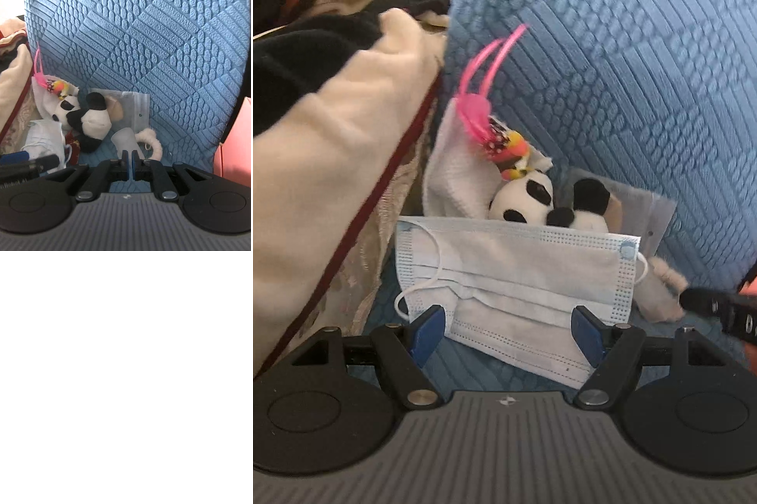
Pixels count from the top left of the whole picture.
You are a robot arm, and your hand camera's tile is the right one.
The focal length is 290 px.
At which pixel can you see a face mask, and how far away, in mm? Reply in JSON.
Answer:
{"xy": [517, 287], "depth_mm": 176}

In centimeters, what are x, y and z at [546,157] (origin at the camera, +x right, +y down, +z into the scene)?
(3.5, -7.8, 23.1)

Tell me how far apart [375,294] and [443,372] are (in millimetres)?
69

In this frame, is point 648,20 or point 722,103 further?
point 722,103

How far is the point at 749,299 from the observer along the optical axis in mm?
99

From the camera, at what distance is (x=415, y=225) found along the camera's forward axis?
0.197 m

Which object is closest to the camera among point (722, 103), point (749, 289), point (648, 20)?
point (648, 20)

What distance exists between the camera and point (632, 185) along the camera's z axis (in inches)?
9.53

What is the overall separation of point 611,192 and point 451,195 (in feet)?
0.458

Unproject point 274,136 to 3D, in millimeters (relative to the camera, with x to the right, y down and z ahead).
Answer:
(-98, -48, 87)

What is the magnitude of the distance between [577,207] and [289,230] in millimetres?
207

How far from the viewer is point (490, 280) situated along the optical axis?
185 millimetres

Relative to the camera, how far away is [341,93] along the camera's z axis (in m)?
0.118

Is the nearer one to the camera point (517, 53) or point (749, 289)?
point (517, 53)

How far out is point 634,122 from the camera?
20.0 centimetres

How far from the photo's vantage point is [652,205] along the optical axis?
246 mm

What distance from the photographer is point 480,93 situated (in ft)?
0.598

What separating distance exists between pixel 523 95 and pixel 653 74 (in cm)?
10.5
